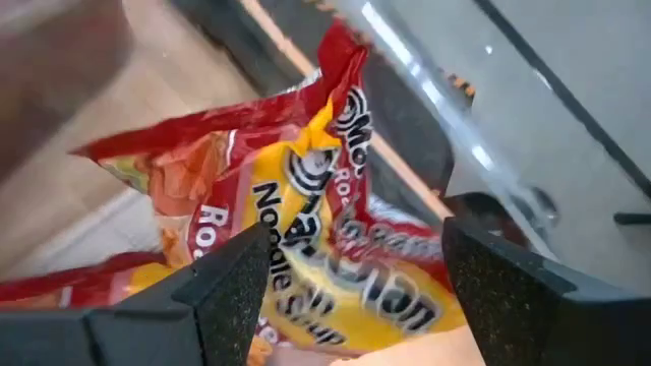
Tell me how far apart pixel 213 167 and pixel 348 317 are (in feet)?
0.233

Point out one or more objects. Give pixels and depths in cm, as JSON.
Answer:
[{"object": "red-and-yellow Maruchan packet", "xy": [306, 203], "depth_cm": 11.3}]

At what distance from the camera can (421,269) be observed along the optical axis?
0.376 feet

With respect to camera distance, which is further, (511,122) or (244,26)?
(511,122)

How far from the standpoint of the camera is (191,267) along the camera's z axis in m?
0.073

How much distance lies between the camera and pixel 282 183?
112 millimetres

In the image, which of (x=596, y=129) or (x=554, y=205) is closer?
(x=554, y=205)

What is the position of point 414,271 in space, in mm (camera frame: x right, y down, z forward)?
(31, 31, 114)

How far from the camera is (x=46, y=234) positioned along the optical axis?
15.0 centimetres

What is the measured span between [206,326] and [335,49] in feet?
0.297

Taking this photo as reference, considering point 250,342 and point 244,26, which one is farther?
point 244,26

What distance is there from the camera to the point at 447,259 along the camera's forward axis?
10.2 centimetres

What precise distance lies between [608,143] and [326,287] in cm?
184.5

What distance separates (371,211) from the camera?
11.9 cm

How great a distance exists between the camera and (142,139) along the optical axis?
0.399 ft

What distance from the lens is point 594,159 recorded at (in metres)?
1.411

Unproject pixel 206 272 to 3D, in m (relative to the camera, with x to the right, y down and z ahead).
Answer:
(-0.025, 0.020, 0.070)

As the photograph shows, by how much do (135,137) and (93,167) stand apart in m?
0.055
